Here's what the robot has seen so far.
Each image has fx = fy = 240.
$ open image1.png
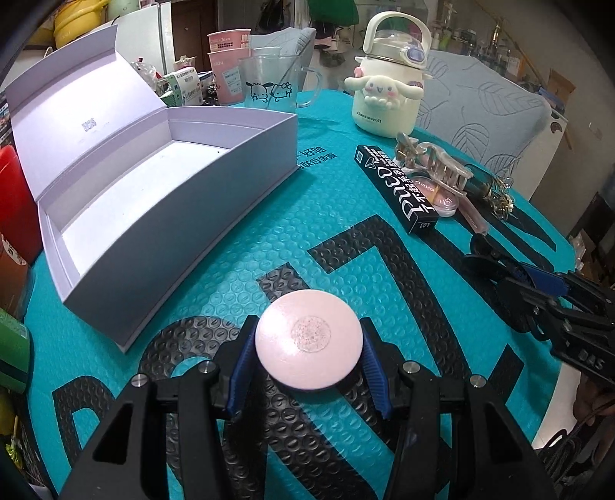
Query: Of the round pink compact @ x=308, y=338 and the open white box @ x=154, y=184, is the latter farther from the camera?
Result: yep
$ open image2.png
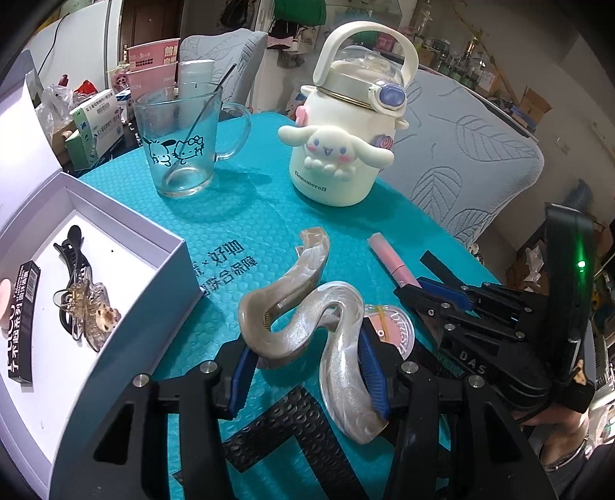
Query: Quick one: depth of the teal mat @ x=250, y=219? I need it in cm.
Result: roughly 21.7 centimetres
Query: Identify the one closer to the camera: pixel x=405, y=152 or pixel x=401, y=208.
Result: pixel x=401, y=208
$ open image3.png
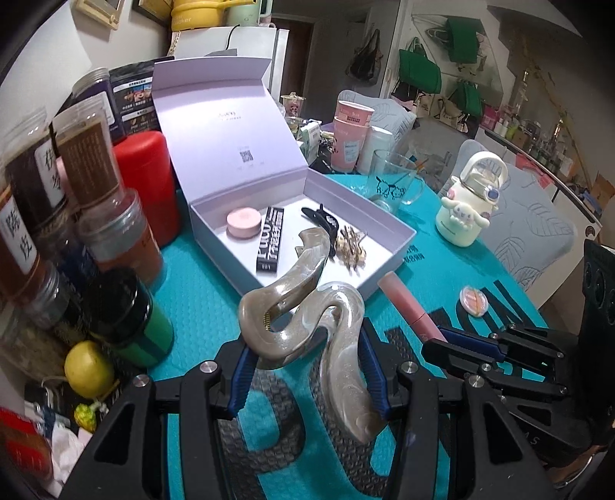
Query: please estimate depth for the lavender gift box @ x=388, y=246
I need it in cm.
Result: roughly 34.8 centimetres
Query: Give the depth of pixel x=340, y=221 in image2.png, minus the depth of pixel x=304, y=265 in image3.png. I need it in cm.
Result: 11.3 centimetres
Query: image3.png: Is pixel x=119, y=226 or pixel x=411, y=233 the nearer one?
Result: pixel x=119, y=226
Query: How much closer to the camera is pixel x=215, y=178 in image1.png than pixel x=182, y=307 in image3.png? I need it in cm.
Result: 10.3 centimetres
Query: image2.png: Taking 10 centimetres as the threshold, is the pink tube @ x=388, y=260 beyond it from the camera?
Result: yep
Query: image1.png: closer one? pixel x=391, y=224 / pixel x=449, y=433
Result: pixel x=449, y=433
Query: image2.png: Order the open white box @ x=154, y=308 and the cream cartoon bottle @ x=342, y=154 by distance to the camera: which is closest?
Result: the open white box
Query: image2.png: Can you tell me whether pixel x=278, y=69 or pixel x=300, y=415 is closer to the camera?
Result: pixel x=300, y=415
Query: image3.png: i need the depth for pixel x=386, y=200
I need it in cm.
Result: roughly 39.7 centimetres
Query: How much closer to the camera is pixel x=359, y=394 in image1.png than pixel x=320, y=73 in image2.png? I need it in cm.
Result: 4.7 centimetres
